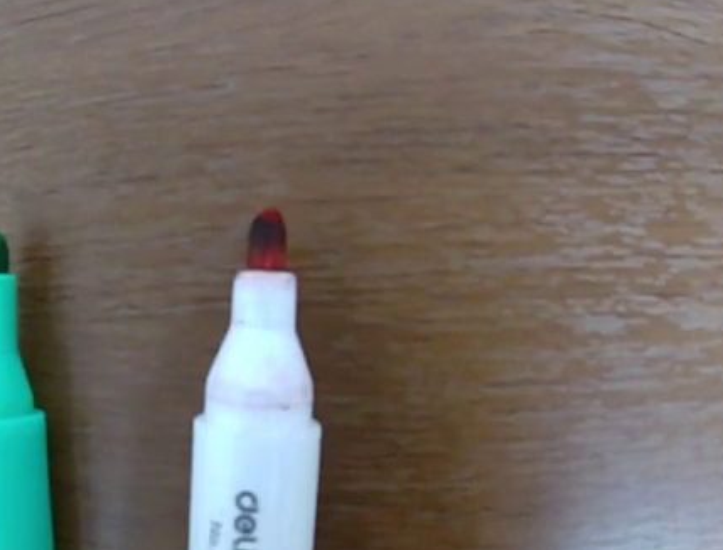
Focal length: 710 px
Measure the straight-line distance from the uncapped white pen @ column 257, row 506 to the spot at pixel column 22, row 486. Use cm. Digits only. 3.5
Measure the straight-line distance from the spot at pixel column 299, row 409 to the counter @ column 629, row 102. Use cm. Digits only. 6.0
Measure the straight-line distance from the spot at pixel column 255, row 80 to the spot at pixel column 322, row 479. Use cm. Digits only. 5.5
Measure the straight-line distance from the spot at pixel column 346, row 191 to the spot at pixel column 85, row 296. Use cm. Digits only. 3.9
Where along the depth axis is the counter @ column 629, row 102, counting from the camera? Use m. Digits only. 0.091
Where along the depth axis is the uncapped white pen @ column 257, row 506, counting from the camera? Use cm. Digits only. 7.6
